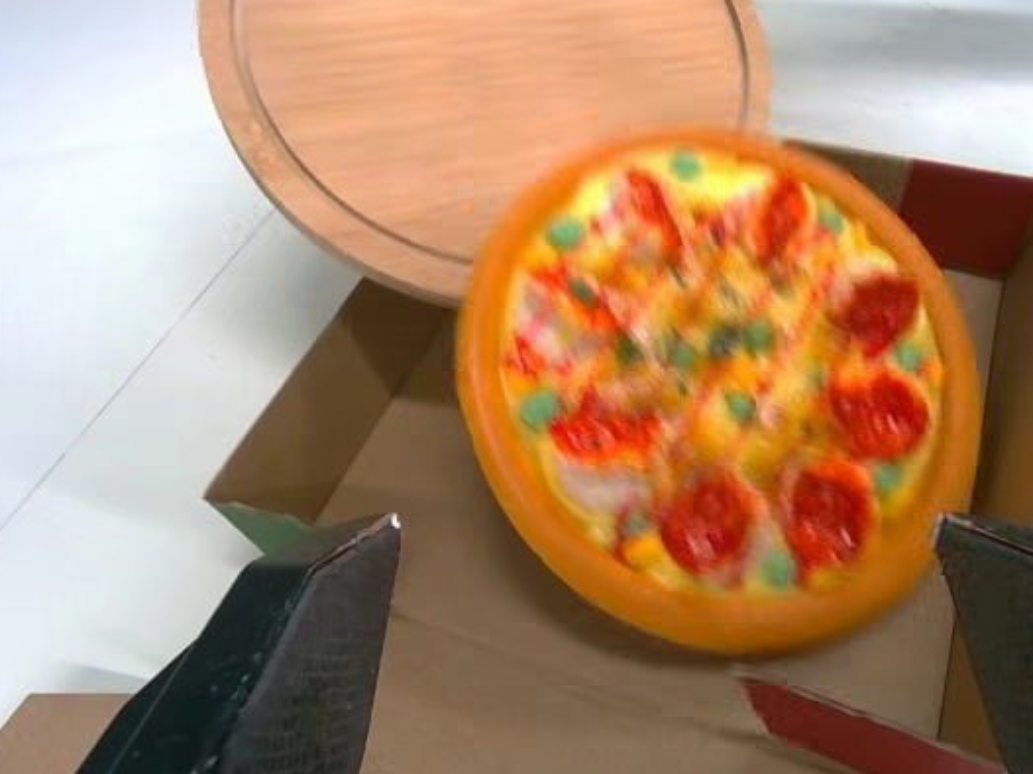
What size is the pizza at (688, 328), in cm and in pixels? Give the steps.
Real size ≈ 14.2 cm
Endpoints: (569, 181), (874, 558)
Size in the image = √((874 - 569)² + (558 - 181)²) = 485 px
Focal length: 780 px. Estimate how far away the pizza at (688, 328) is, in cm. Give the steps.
Depth = focal length × real size / size in the image = 780 × 14.2 / 485 = 22.8 cm
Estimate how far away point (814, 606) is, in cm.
20.6
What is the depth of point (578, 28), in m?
0.279
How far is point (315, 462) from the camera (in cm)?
26.5
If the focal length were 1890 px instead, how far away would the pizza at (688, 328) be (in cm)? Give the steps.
Depth = focal length × real size / size in the image = 1890 × 14.2 / 485 = 55.3 cm
